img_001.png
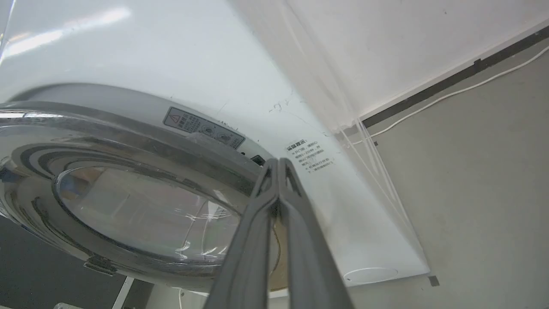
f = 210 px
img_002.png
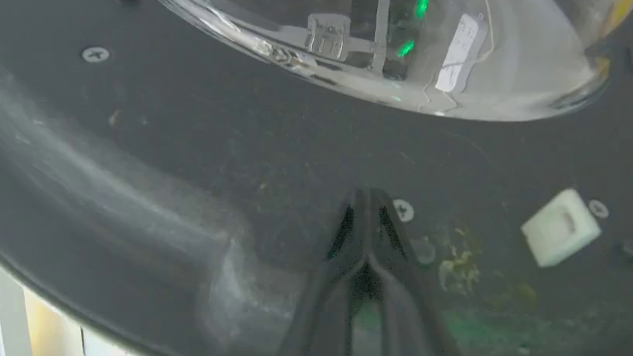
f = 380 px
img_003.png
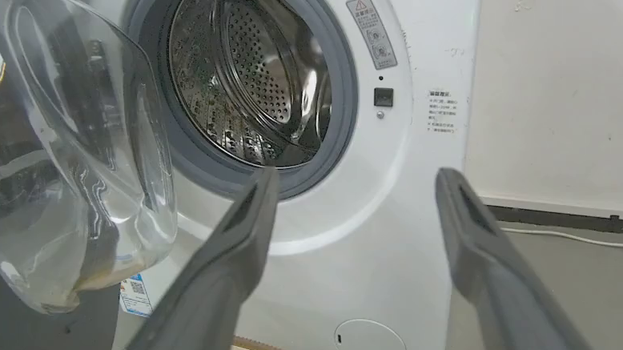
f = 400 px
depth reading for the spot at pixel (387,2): 39.2 centimetres.
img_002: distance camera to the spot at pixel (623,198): 13.4 centimetres.
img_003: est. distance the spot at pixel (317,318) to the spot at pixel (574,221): 72.0 centimetres.
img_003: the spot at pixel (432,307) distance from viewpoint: 53.3 centimetres.
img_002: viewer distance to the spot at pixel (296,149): 12.6 centimetres.
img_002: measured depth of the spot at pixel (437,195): 12.4 centimetres.
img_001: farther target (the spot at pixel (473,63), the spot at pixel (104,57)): The spot at pixel (473,63).
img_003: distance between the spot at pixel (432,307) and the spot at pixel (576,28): 65.8 centimetres.
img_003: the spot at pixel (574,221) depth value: 92.4 centimetres.
